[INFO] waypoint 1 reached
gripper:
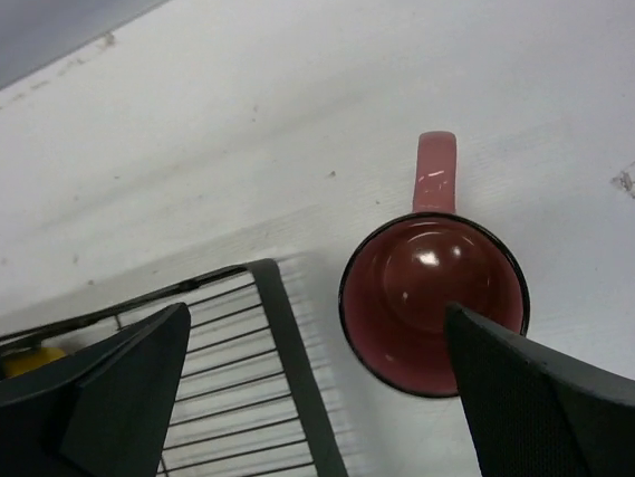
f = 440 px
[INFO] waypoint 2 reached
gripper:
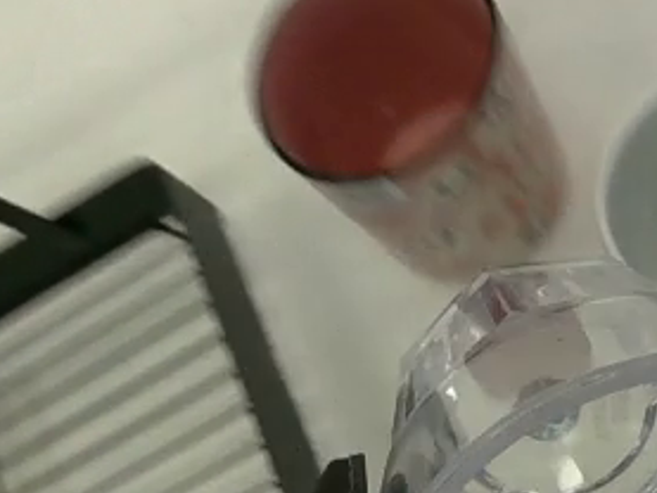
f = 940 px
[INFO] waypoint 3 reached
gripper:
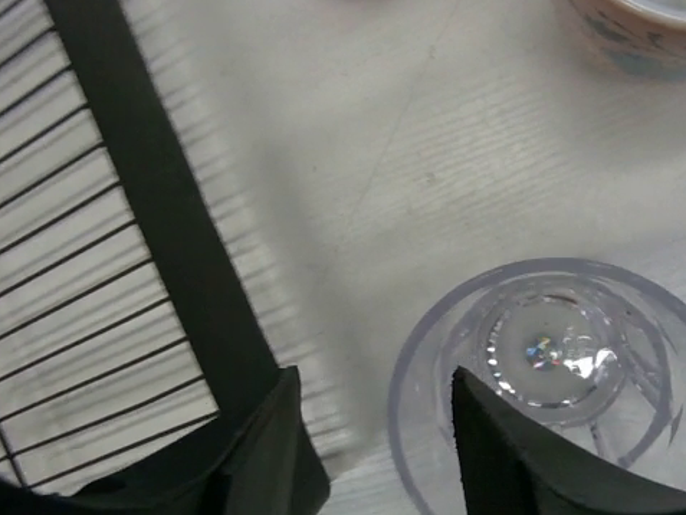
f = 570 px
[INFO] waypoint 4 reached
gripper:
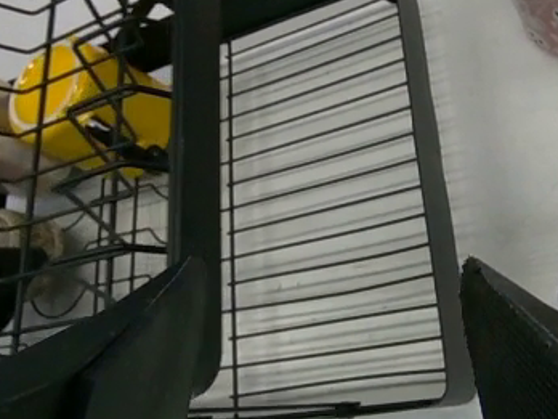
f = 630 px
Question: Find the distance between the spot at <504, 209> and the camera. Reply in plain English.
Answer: It's roughly 36 cm from the lens.

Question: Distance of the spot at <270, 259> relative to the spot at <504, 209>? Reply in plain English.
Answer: My estimate is 16 cm.

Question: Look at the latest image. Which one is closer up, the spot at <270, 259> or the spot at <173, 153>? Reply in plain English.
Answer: Closer: the spot at <173, 153>

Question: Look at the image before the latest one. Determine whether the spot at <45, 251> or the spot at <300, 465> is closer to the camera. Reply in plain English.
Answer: Going with the spot at <300, 465>.

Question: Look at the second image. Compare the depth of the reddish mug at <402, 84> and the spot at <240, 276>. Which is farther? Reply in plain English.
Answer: I think the spot at <240, 276>.

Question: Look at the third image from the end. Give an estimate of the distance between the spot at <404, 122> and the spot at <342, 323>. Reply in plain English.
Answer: Looks like 11 cm.

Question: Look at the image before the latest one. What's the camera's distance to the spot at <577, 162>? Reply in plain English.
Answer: I'd estimate 21 cm.

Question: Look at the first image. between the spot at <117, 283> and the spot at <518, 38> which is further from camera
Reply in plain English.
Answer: The spot at <117, 283> is farther.

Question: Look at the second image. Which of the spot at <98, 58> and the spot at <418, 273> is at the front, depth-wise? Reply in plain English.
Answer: Pretty sure it's the spot at <418, 273>.

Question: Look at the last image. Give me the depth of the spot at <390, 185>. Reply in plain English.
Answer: The spot at <390, 185> sits about 40 cm away.

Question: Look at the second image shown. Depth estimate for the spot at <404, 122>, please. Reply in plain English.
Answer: Approximately 34 cm.

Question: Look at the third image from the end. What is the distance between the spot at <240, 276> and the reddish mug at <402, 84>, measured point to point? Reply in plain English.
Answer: They're about 12 cm apart.

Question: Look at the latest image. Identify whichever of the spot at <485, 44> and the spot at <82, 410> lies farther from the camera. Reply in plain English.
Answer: The spot at <485, 44> is further.

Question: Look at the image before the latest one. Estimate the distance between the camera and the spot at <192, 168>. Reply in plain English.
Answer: 26 cm, roughly.

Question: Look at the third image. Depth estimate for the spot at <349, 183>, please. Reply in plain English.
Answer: 24 cm, roughly.

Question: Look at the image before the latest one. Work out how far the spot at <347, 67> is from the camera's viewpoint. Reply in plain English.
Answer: The camera is 23 cm from the spot at <347, 67>.

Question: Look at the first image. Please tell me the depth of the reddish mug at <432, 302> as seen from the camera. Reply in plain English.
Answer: That's 31 cm.

